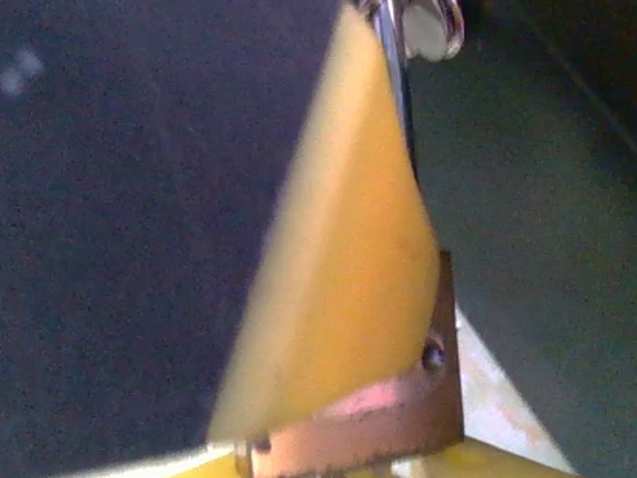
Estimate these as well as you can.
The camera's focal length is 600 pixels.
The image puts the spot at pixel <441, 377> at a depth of 3in.
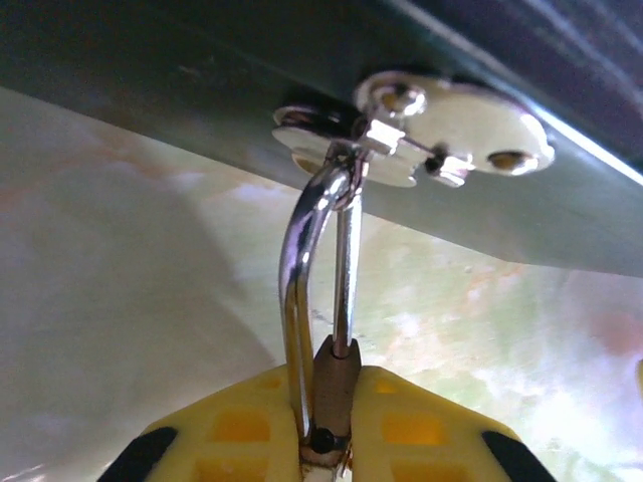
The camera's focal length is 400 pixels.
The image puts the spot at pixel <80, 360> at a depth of 4in.
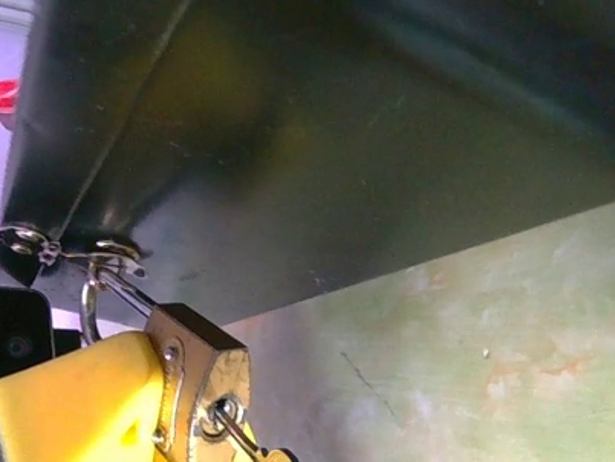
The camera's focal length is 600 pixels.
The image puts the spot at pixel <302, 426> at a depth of 10in.
